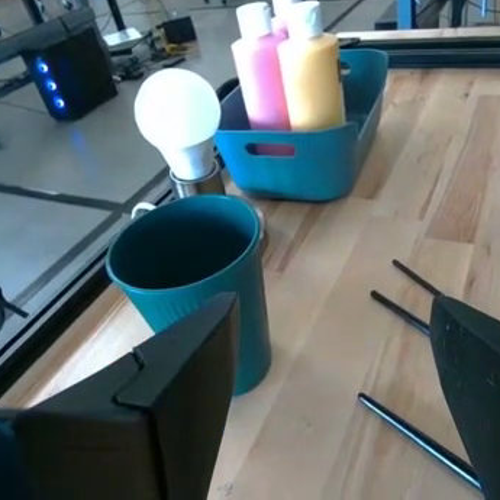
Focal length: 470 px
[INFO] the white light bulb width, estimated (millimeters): 54
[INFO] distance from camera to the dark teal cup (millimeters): 288
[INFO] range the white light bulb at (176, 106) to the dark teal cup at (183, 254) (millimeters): 100
